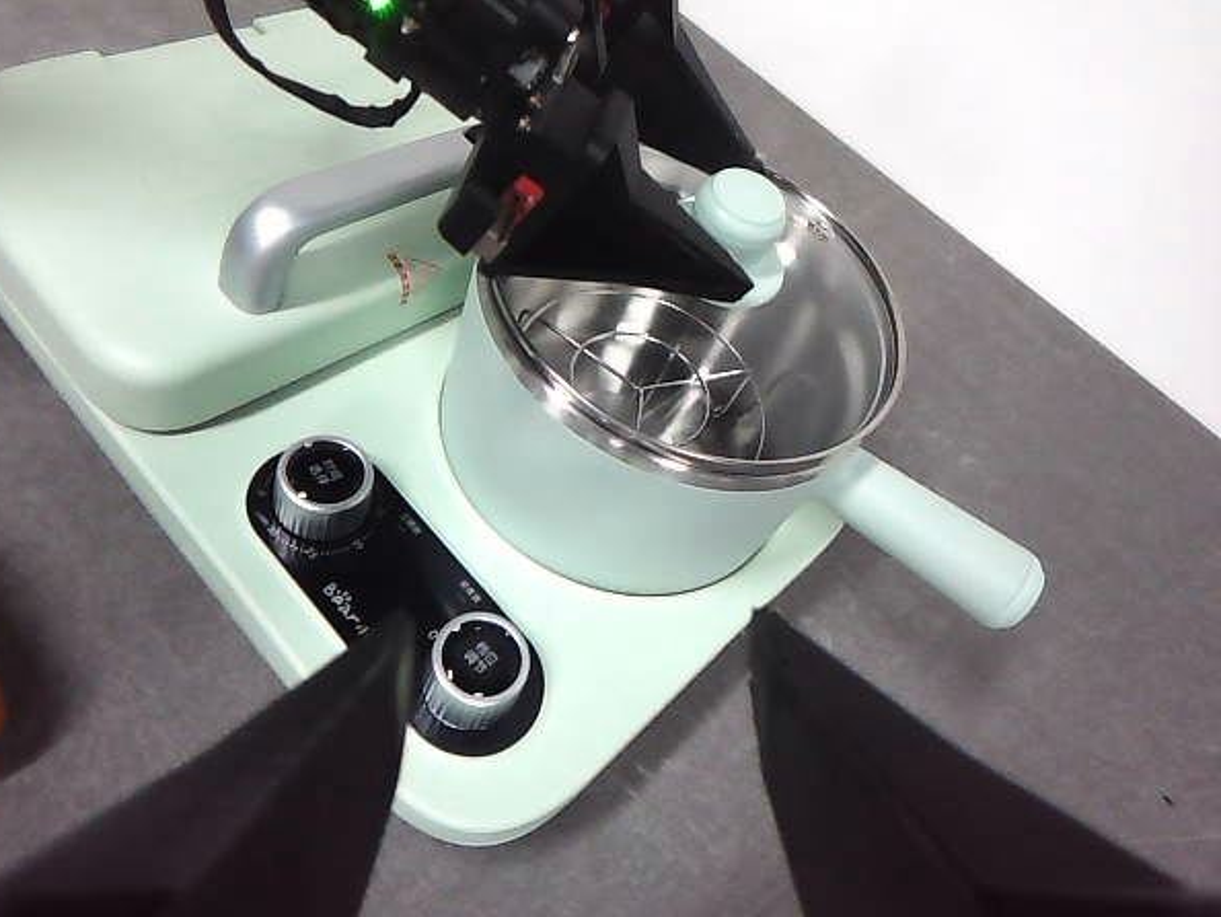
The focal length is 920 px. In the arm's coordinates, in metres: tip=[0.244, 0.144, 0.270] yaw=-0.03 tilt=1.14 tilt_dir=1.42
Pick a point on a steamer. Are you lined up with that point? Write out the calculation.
Steamer: pixel (584, 465)
Going straight down, the gripper lands: below the picture
Gap right in the picture ~ 0.032 m
Gap up in the picture ~ 0.132 m
Picture right, in the arm's axes = (cos(yaw), sin(yaw)) = (cos(-0.03), sin(-0.03)) = (1.000, -0.030)
Picture up, in the arm's axes = (-sin(yaw), cos(yaw)) = (0.030, 1.000)
Move = gap right * picture right + gap up * picture up = 0.032 * (1.000, -0.030) + 0.132 * (0.030, 1.000) = (0.036, 0.131) m
Goal = tip + move = (0.244, 0.144) + (0.036, 0.131) = (0.280, 0.275) m
Length of the move = sqrt(0.036**2 + 0.131**2) = 0.136 m
Lined up (within 0.02 m)? 0.136 >= 0.02, so no
